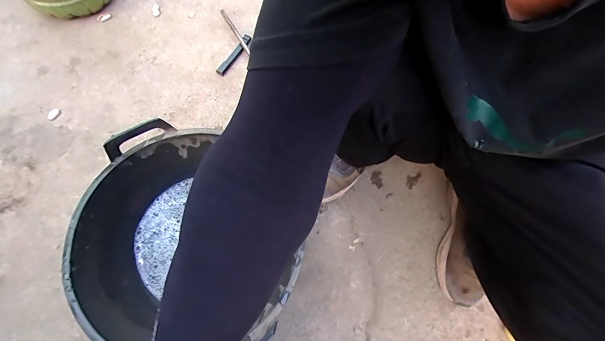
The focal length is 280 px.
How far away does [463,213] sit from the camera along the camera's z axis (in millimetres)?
562

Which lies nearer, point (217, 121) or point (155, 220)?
point (155, 220)

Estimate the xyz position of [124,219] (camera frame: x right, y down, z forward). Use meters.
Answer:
(-0.337, 0.092, 0.545)

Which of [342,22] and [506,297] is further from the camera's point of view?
[506,297]

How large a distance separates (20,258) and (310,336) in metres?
0.578

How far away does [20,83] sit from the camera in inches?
27.21

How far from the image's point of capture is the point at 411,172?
0.679 metres

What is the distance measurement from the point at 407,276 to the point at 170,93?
700mm

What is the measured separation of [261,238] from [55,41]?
0.934 m

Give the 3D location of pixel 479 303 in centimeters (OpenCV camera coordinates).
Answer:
(36.4, 27.4, 58.5)

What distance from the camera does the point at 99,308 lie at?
0.461 meters

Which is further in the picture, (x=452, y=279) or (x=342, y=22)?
(x=452, y=279)

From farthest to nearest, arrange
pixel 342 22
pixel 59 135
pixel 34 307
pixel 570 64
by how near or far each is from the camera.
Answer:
pixel 59 135, pixel 34 307, pixel 570 64, pixel 342 22

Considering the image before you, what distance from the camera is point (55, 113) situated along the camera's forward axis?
26.18 inches

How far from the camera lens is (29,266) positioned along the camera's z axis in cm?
54.7

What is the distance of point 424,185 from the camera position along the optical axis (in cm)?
67.2

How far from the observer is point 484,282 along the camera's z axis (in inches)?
17.09

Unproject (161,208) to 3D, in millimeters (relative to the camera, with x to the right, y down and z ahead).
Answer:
(-289, 77, 589)

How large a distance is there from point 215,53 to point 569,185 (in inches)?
30.16

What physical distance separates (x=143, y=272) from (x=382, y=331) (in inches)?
18.90

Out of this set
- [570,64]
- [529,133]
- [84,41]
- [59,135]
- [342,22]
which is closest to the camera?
[342,22]

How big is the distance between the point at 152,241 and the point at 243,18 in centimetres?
62.1

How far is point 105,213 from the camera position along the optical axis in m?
0.514
